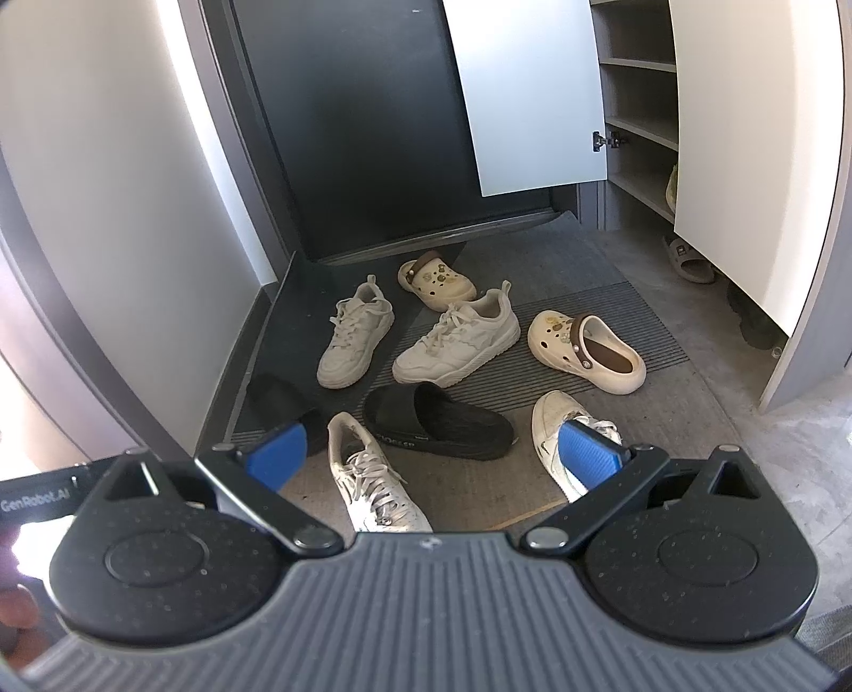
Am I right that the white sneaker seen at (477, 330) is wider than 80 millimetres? Yes.
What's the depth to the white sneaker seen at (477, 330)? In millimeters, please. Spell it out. Seven hundred sixty-one millimetres.
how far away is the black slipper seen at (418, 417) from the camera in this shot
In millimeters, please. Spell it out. Six hundred eighty-three millimetres.
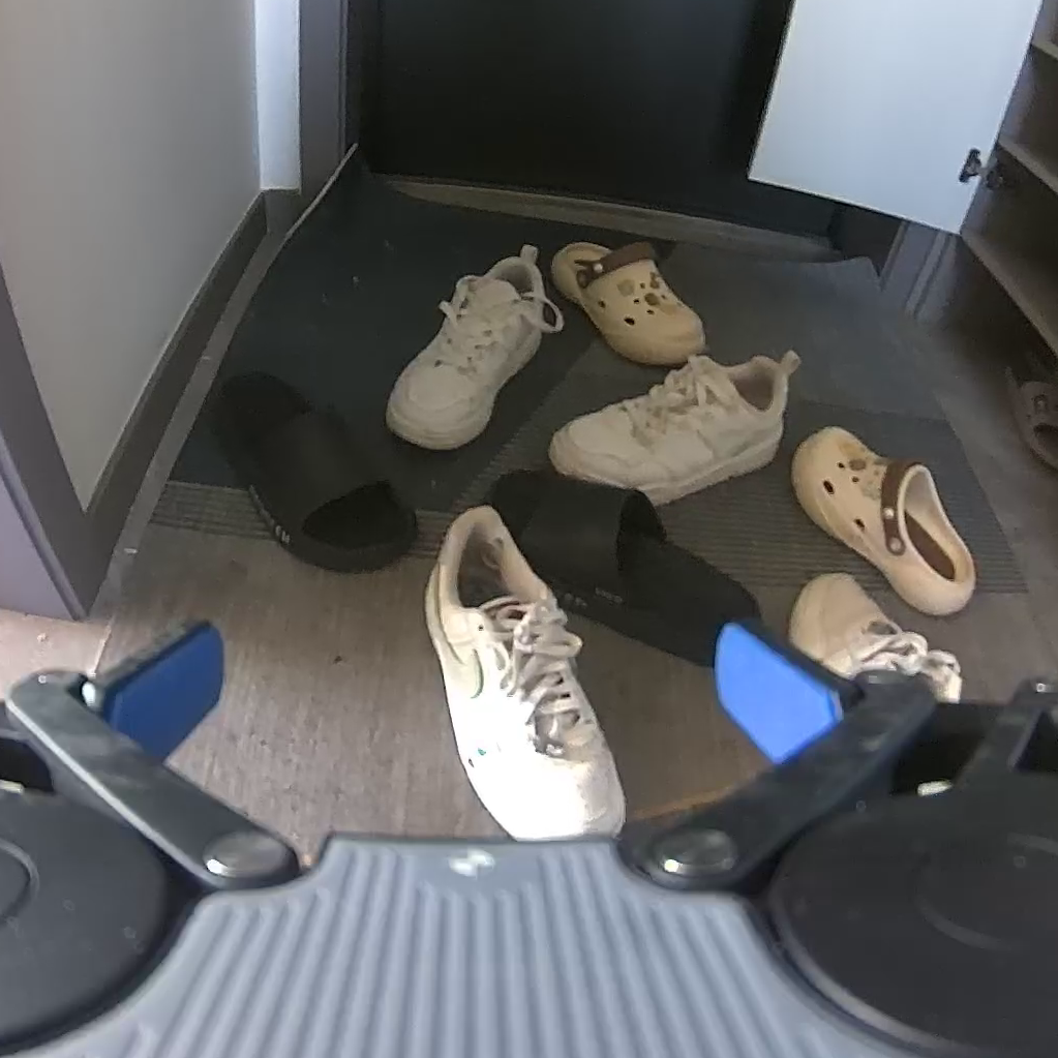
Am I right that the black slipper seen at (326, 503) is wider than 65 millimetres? Yes.
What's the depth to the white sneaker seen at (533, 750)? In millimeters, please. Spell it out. Five hundred twelve millimetres.
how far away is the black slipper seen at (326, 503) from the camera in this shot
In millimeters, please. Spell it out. Six hundred seventy-nine millimetres.
